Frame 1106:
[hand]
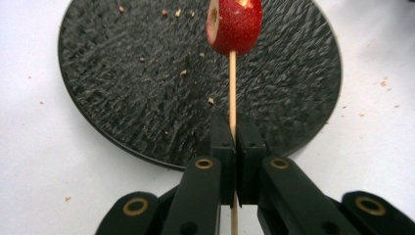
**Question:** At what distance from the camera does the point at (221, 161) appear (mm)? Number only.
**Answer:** 79

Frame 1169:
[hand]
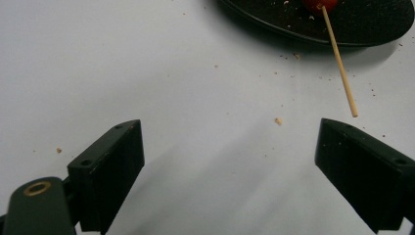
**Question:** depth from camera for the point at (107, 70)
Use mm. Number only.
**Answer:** 150

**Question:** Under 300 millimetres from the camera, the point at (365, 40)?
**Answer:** yes

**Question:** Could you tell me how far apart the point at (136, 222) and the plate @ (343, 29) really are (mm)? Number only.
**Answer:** 213

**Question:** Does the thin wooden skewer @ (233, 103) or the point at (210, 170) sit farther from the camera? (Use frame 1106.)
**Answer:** thin wooden skewer @ (233, 103)

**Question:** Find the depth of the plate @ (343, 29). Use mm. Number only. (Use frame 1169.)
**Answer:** 183

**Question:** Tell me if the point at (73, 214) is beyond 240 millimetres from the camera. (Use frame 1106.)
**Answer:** no

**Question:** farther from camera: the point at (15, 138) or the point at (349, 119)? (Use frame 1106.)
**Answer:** point at (349, 119)

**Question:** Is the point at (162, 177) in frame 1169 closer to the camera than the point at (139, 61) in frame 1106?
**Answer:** yes

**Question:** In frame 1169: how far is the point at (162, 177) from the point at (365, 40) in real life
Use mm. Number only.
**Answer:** 183

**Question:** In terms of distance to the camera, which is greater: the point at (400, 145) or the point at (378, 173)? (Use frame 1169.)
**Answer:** point at (400, 145)

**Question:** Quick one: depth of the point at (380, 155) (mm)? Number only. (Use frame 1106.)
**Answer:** 163

